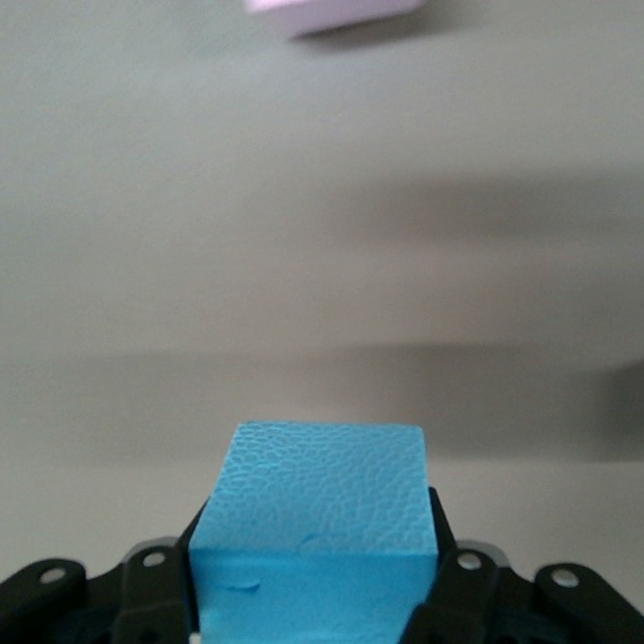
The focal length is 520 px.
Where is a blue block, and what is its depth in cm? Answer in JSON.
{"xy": [313, 546], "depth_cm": 11.6}
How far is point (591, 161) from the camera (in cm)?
24.3
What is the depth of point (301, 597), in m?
0.12
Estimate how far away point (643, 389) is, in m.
0.28
